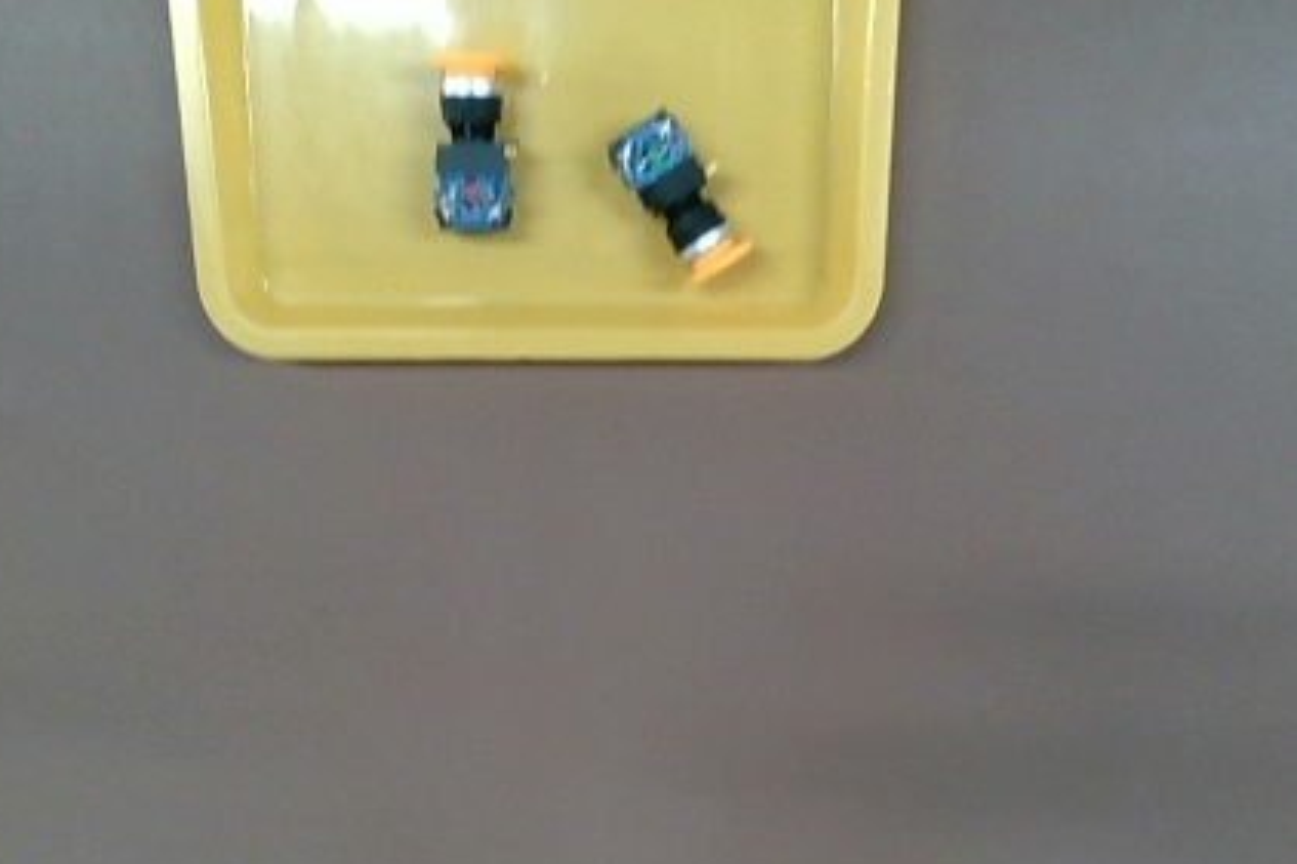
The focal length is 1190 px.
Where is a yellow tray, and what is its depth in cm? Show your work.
Location: (333, 192)
Endpoints: (179, 106), (895, 106)
Size in pixels = 895 − 179 = 716 px
Physical size ≈ 33.6 cm
Depth = focal length × physical size ÷ size in pixels = 1190 × 33.6 ÷ 716 = 55.8 cm
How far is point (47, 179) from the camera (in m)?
0.587
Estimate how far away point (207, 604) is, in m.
0.649
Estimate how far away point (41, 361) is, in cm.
61.2
